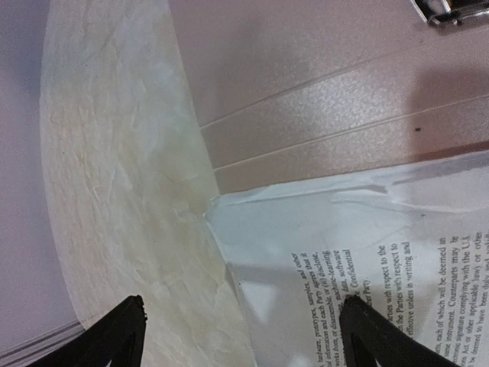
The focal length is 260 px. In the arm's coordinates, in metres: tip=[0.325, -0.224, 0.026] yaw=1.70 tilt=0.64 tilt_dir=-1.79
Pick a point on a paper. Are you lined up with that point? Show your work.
Paper: at (396, 237)
Going straight down, the gripper lands at: (272, 286)
Error right in the picture ≈ 0.047 m
Error up in the picture ≈ 0.036 m
Picture right, in the arm's axes = (cos(yaw), sin(yaw)) = (cos(1.70), sin(1.70)) = (-0.129, 0.992)
Picture up, in the arm's axes = (-sin(yaw), cos(yaw)) = (-0.992, -0.129)
Move = error right × picture right + error up × picture up = 0.047 × (-0.129, 0.992) + 0.036 × (-0.992, -0.129) = (-0.042, 0.042) m
Target = tip + move = (0.325, -0.224) + (-0.042, 0.042) = (0.283, -0.182) m
Distance to move = √((-0.042)² + 0.042²) = 0.059 m
Lined up (within 0.02 m)? 0.059 ≥ 0.02, so no
